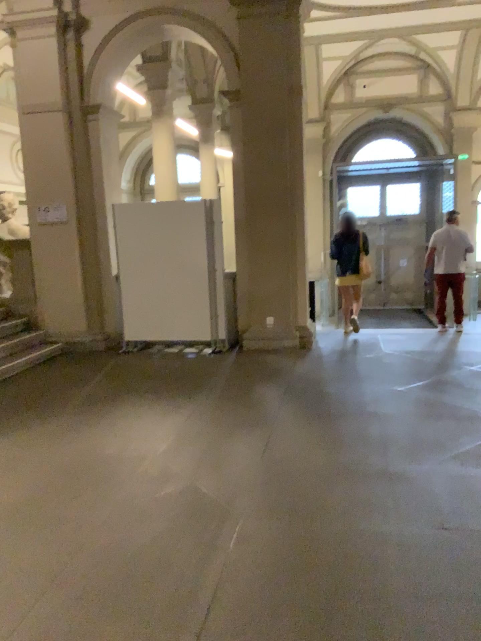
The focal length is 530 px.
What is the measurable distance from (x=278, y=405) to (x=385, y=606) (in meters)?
2.56

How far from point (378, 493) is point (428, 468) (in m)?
0.47

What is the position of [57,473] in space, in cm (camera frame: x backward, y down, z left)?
(-346, 100, 119)

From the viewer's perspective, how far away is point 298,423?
4.20 metres

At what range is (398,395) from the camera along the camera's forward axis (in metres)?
4.72

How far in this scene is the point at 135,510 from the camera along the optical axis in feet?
9.68

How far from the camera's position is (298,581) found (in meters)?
2.30

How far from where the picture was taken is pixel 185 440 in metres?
3.93

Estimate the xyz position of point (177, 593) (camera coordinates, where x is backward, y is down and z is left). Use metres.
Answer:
(-2.26, 1.16, 0.27)

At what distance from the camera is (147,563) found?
97.3 inches

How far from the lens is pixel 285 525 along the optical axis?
2.73 meters

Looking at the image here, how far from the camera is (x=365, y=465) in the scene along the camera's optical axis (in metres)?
3.38

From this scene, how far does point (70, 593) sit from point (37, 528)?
2.04ft

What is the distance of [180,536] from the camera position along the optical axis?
2688mm

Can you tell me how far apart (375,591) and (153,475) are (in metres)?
1.61

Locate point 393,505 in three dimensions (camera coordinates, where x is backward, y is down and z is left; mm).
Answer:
(-2881, 1009, -818)
